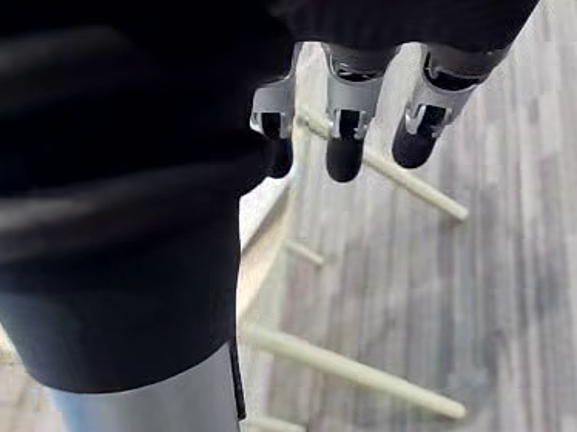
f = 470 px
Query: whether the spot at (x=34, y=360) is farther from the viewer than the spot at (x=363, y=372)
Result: no
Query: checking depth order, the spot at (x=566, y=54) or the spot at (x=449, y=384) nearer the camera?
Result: the spot at (x=449, y=384)
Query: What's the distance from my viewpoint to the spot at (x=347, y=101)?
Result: approx. 16.6 cm
